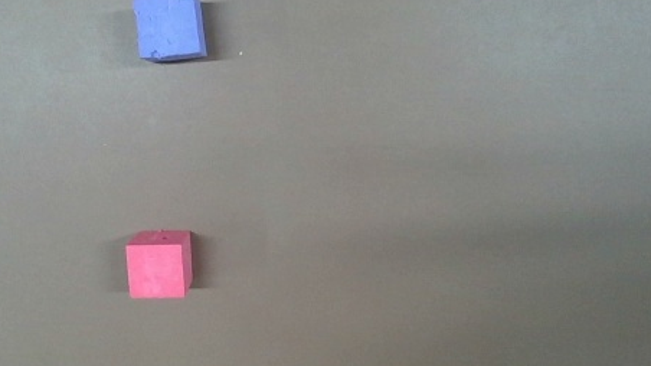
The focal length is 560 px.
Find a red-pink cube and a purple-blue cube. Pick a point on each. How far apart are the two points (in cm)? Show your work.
Red-pink cube: at (157, 252), depth ≈ 58.9 cm
Purple-blue cube: at (170, 25), depth ≈ 54.6 cm
Gap across the image ≈ 22.8 cm
Depth gap = 58.9 − 54.6 = 4.3 cm
Straight-line distance = √(gap across the image² + depth gap²) = √(22.8² + 4.3²) = 23.2 cm
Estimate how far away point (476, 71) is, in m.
0.601
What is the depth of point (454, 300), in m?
0.648
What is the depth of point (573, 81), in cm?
60.0
